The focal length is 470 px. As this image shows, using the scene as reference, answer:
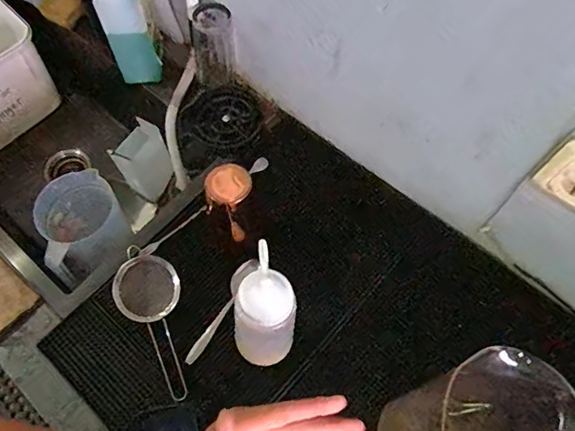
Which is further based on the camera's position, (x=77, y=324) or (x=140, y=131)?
(x=140, y=131)

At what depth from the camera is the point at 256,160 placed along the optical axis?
2.593 ft

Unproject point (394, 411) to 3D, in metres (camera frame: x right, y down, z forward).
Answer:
(0.127, 0.236, 0.564)

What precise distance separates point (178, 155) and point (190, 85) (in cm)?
12.8

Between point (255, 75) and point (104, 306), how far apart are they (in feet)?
1.476

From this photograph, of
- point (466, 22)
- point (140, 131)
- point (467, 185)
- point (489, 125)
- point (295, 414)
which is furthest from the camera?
point (140, 131)

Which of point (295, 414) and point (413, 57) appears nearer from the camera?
point (295, 414)

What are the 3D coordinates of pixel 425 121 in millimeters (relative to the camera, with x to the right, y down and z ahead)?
(188, -128, 685)

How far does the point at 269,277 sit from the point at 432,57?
1.164 ft

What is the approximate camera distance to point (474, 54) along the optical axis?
58.0 cm

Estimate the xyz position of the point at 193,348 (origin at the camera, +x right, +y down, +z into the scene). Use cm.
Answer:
(-13.5, 18.9, 64.3)

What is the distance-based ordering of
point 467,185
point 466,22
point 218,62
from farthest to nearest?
point 218,62, point 467,185, point 466,22

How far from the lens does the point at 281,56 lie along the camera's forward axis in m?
0.749

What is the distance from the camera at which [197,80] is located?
83.9 centimetres

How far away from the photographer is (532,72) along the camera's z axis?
0.533 metres

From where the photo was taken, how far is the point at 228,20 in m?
0.753

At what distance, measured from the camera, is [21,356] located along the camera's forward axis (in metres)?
0.637

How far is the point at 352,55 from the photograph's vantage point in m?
0.683

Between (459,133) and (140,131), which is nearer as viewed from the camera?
(459,133)

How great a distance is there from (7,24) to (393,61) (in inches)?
34.33

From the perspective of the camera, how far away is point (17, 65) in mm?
911

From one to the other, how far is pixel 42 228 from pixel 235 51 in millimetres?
452

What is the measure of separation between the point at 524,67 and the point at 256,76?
1.351ft
